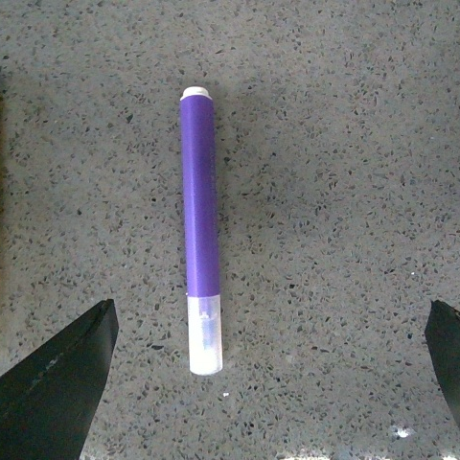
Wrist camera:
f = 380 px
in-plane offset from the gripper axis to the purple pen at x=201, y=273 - 0.023 metres to the left; 0.031 metres down
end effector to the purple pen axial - 0.062 metres
